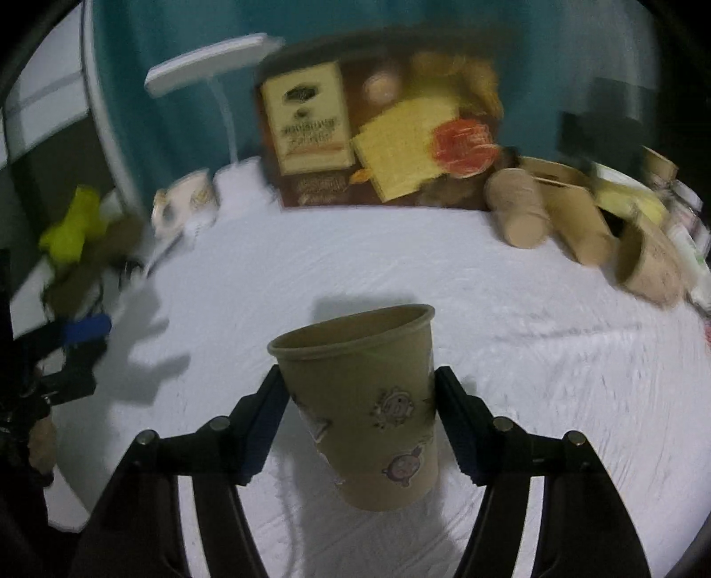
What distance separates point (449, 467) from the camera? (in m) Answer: around 0.134 metres
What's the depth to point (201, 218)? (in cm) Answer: around 42.3 centimetres
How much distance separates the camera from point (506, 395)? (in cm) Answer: around 16.0 centimetres
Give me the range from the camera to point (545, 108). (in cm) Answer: around 27.1 centimetres
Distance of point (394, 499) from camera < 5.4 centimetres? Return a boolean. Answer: false
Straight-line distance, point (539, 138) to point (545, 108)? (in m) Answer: around 0.058 metres
